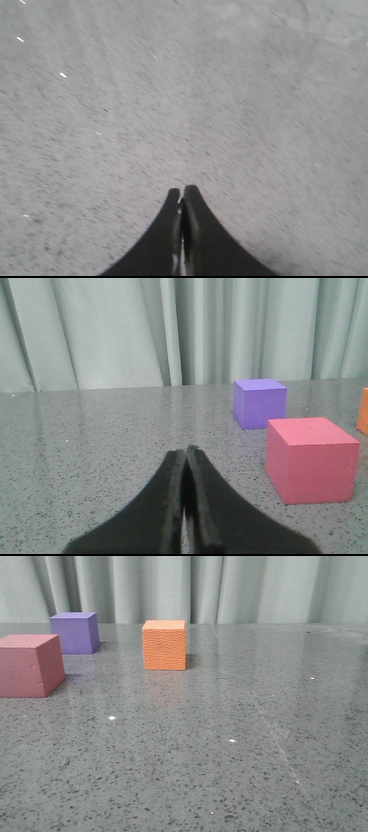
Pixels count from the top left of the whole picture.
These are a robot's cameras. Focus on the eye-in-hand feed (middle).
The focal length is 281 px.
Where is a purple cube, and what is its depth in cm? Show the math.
Location: (258, 402)
Edge pixels: (233, 404), (285, 404)
Span in pixels = 285 - 233 = 52 px
Physical span ≈ 7.8 cm
Depth = focal length * physical span / span in pixels = 281 * 7.8 / 52 = 42.1 cm
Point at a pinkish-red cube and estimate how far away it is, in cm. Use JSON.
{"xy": [310, 459], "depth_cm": 23.7}
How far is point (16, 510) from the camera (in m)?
0.257
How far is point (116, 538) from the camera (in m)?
0.057
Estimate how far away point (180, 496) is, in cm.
8.5
